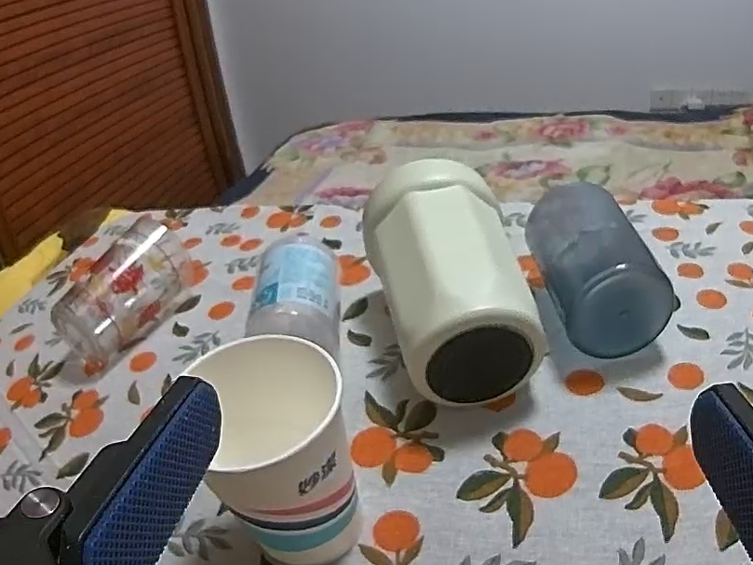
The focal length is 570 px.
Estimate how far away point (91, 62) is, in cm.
94.6
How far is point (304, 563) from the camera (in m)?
0.20
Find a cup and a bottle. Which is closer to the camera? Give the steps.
Cup: pixel (282, 464), depth ≈ 16.9 cm
Bottle: pixel (292, 301), depth ≈ 29.8 cm
Compare the depths: 16.9 < 29.8
Closer: cup
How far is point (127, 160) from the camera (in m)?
1.07
